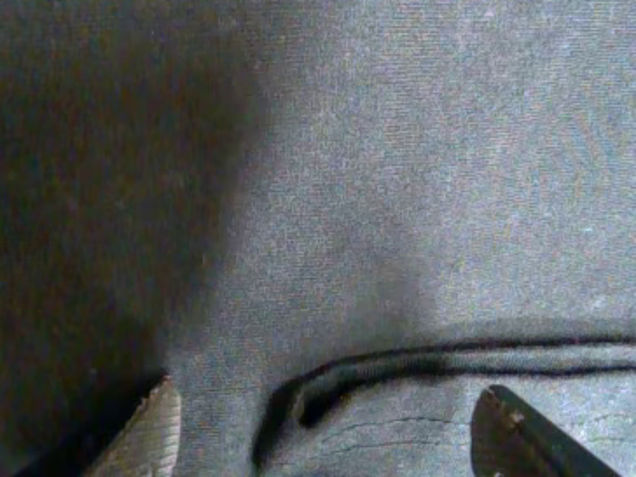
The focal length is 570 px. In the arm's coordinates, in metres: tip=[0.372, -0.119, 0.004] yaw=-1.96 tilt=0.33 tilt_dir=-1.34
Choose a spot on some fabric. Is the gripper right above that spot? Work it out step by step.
Fabric: pixel (226, 140)
Going straight down, the gripper lands at: (304, 361)
Error right in the image: about -0.013 m
Error up in the image: about 0.043 m
Image right, in the arm's axes = (cos(yaw), sin(yaw)) = (cos(-1.96), sin(-1.96)) = (-0.379, -0.925)
Image up, in the arm's axes = (-sin(yaw), cos(yaw)) = (0.925, -0.379)
Move = error right * image right + error up * image up = -0.013 * (-0.379, -0.925) + 0.043 * (0.925, -0.379) = (0.045, -0.004) m
Target = tip + move = (0.372, -0.119) + (0.045, -0.004) = (0.417, -0.123) m
Length of the move = sqrt(0.045^2 + (-0.004)^2) = 0.045 m
Lined up (within 0.02 m)? 0.045 >= 0.02, so no
